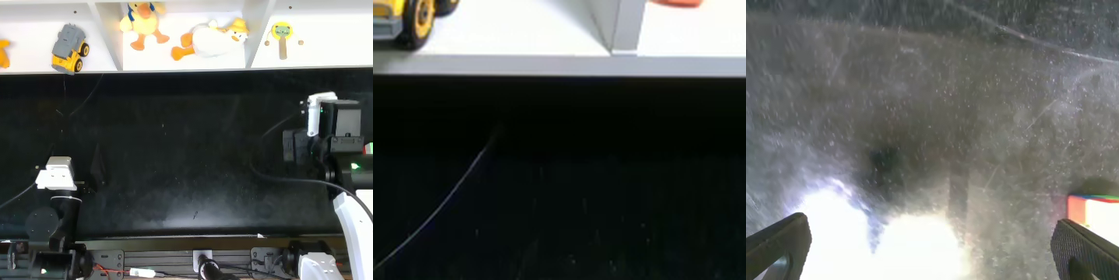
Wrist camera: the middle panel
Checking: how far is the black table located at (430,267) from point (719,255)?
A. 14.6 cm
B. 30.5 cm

A. 14.6 cm

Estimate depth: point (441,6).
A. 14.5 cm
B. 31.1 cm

B. 31.1 cm

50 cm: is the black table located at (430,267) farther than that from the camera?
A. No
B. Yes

A. No

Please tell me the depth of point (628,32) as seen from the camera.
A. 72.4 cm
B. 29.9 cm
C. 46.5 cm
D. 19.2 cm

B. 29.9 cm

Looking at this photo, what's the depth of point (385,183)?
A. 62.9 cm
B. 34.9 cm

B. 34.9 cm

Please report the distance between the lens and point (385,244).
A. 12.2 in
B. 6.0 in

A. 12.2 in

